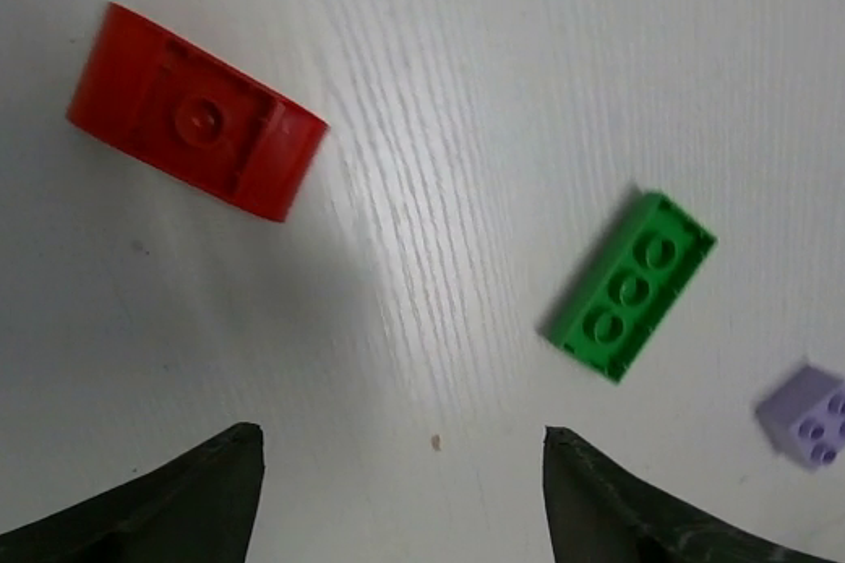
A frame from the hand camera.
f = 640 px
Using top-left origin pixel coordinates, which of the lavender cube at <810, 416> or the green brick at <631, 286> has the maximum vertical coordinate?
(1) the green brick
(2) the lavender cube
2
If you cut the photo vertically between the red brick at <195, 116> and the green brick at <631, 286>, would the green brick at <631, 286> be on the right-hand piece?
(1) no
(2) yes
2
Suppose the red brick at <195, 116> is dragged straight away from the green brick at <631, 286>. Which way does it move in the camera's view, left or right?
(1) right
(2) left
2
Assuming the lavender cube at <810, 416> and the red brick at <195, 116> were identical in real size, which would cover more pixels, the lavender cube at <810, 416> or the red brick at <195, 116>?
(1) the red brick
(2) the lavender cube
1
